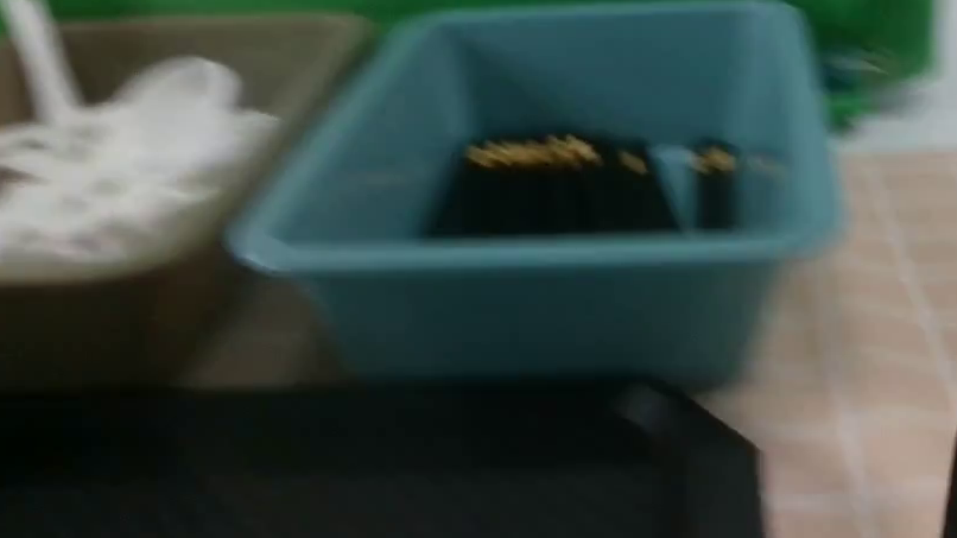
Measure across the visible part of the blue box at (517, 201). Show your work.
Physical size ≈ 23.4 cm
Edge pixels: (248, 212), (839, 189)
Size in pixels = sqrt((839 - 248)^2 + (212 - 189)^2) = 591 px
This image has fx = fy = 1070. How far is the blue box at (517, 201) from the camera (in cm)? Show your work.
Distance from the camera = focal length * physical size / size in pixels = 1070 * 23.4 / 591 = 42.4 cm
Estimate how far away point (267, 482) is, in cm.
42.1
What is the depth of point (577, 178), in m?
0.608
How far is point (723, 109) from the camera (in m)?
0.652
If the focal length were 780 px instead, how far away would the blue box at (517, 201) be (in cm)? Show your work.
Distance from the camera = focal length * physical size / size in pixels = 780 * 23.4 / 591 = 30.9 cm
